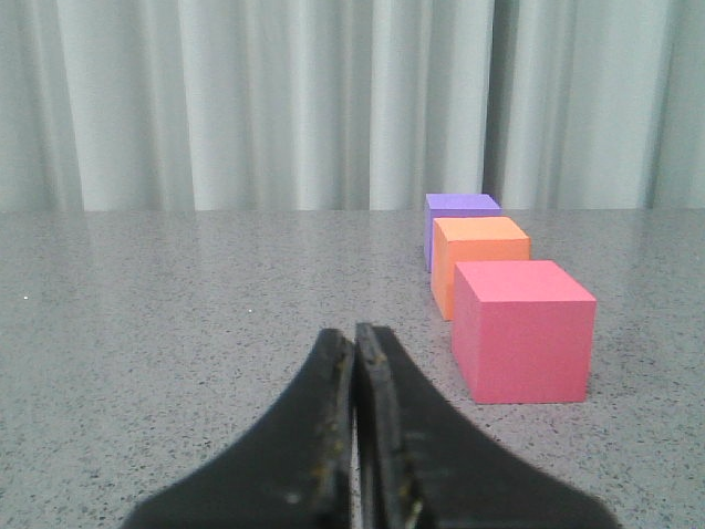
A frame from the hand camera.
What distance separates the red cube near [524, 331] from the camera (mm)? A rough figure will do. Answer: 280
Can you tell how far the grey speckled table near [164, 331] is from the camera (mm)? A rough figure will do. Answer: 378
Tell me the distance from the viewpoint to the purple cube near [460, 203]. Answer in mm. A rough figure will do. Answer: 484
Tell me how far it is between the red cube near [524, 331] and the grey speckled table near [164, 331]. Answer in mm. A rough figure will do. Answer: 239
